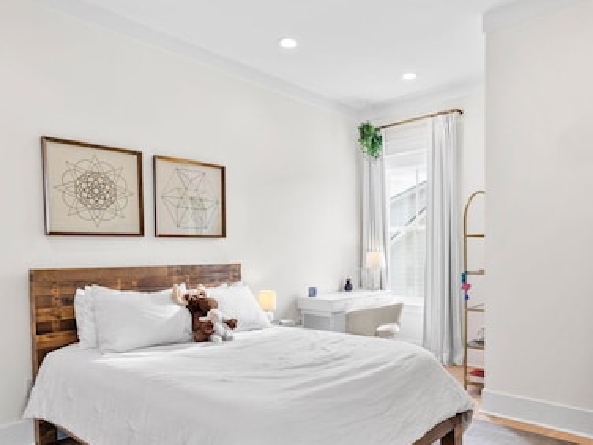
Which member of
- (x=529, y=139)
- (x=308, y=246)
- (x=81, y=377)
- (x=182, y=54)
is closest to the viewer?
(x=81, y=377)

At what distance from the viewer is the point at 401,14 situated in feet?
11.2

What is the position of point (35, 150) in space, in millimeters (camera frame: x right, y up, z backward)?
(-1624, 444, -3219)

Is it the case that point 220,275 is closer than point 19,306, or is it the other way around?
point 19,306

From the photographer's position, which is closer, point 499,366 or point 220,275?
point 499,366

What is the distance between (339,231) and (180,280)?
2101 mm

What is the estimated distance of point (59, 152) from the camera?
3289mm

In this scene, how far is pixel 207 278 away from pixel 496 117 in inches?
103

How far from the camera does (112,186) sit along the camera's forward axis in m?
3.53

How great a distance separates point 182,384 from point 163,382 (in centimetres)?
11

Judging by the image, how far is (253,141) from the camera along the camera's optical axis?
14.8ft

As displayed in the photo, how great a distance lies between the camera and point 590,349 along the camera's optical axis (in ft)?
9.17

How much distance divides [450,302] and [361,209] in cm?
157

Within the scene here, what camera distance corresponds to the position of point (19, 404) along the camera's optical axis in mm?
3079

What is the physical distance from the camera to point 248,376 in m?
2.29

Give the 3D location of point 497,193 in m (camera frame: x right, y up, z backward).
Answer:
(1.48, 0.21, -3.30)

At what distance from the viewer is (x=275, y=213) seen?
4661 mm

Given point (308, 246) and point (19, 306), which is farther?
point (308, 246)

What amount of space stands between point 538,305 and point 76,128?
11.1ft

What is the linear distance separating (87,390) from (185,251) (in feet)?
5.05

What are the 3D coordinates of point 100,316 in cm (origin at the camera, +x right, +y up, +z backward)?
(-121, -60, -310)

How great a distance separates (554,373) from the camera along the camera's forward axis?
295 centimetres

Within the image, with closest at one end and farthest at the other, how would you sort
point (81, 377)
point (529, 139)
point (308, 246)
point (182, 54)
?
point (81, 377) → point (529, 139) → point (182, 54) → point (308, 246)
